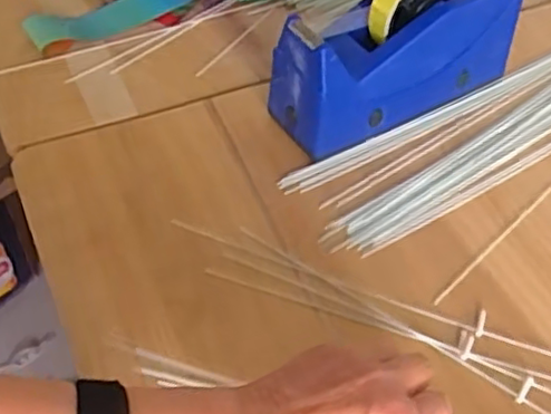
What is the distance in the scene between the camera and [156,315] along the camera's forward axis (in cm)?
44.6

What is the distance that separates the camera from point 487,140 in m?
0.56

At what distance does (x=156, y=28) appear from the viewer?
25.45 inches

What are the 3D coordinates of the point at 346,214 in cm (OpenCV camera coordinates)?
(5.1, 0.6, 50.7)

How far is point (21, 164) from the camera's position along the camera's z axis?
54.5cm

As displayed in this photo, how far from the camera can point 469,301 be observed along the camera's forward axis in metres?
0.46

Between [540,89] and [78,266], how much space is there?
1.316 ft

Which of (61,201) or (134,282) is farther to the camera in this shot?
(61,201)

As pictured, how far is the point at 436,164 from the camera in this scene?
0.54m

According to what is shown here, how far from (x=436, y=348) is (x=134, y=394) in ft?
0.63

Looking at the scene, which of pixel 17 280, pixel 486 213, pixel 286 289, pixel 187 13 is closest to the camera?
pixel 286 289

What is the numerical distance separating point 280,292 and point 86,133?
8.29 inches

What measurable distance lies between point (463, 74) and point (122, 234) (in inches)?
11.62

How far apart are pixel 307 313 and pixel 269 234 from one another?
7.0cm

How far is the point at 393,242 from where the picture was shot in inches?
19.44

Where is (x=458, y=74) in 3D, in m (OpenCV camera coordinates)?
(0.148, -0.107, 0.567)

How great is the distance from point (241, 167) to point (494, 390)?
240 mm

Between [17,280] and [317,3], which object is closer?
[317,3]

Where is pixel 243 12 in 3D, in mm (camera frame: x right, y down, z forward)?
(-29, -180, 666)

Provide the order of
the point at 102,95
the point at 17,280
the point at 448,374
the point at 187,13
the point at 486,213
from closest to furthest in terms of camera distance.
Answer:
the point at 448,374
the point at 486,213
the point at 102,95
the point at 187,13
the point at 17,280

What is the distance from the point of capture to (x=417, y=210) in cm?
51.2

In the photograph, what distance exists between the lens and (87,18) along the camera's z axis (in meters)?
0.65

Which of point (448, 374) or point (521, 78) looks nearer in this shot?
point (448, 374)
